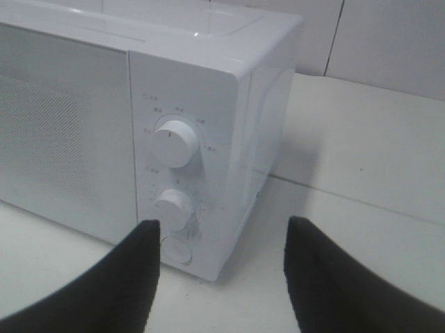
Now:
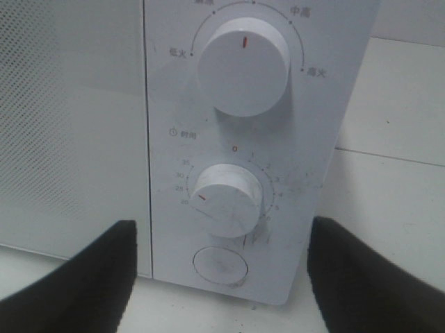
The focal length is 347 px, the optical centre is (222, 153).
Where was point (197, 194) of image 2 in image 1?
[155, 204]
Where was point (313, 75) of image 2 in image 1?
[210, 150]
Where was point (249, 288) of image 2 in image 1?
[194, 267]
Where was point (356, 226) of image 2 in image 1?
hidden
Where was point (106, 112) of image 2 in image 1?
[114, 154]
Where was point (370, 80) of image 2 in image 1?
[372, 125]
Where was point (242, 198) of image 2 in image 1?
[177, 209]
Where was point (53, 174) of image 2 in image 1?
[88, 183]
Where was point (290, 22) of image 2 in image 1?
[196, 125]
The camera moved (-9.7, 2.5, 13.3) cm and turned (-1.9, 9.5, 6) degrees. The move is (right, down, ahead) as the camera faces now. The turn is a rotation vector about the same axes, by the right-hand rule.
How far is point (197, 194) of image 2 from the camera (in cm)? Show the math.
In image 1: (155, 204)
Lens distortion: small
With the camera's turn undone = (155, 204) rotated by (1.9, -9.5, -6) degrees = (99, 204)
Shift in x = 99 - 197 = -98 px
Pixels from centre = 99 - 222 = -123 px
Depth = (focal length * move right - pixels from centre * move ahead) / shift = (347 * (-9.7) - (-123) * 13.3) / (-98) = (-3365.9 - (-1635.9)) / (-98) = -1730 / (-98) = 17.7 cm
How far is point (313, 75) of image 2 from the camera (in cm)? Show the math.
In image 1: (210, 150)
Lens distortion: small
With the camera's turn undone = (210, 150) rotated by (1.9, -9.5, -6) degrees = (151, 143)
Shift in x = 151 - 313 = -162 px
Pixels from centre = 151 - 222 = -71 px
Depth = (focal length * move right - pixels from centre * move ahead) / shift = (347 * (-9.7) - (-71) * 13.3) / (-162) = (-3365.9 - (-944.3)) / (-162) = -2421.6 / (-162) = 14.9 cm
